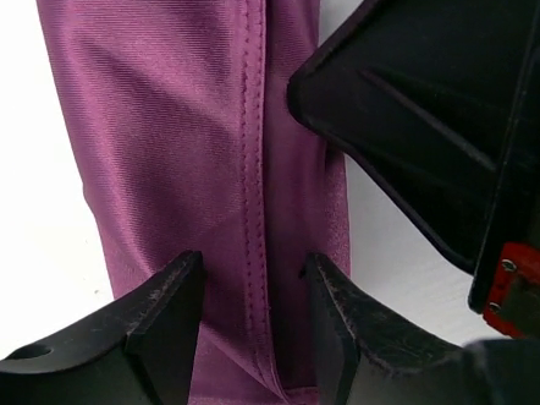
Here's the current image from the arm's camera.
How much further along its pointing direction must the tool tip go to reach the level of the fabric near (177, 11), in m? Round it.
0.05 m
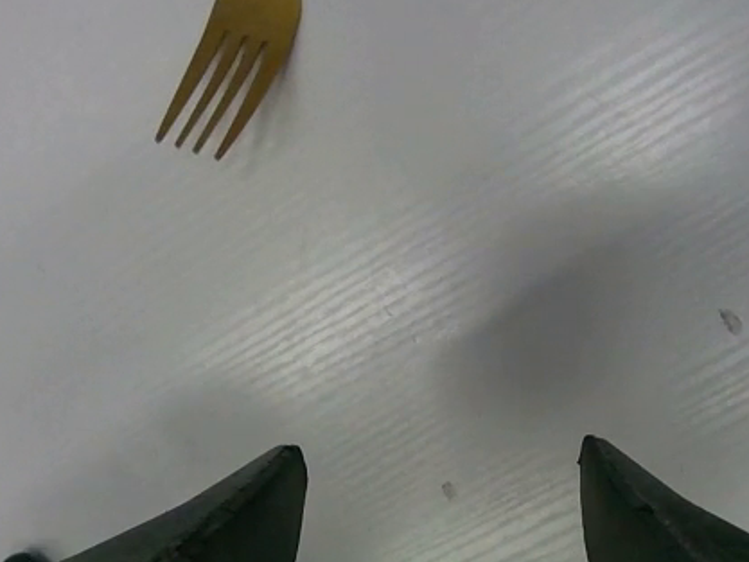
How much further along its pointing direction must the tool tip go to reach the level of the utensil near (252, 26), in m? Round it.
0.11 m
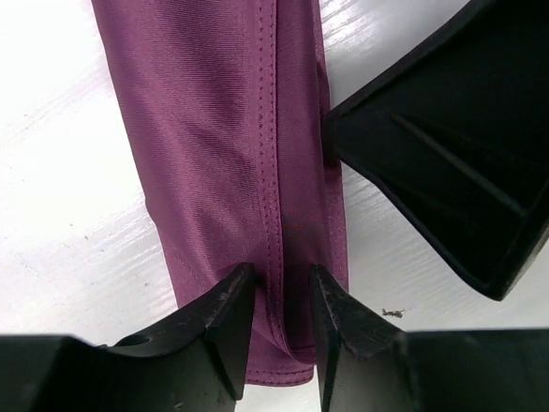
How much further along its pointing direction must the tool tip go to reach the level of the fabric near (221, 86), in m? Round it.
0.05 m
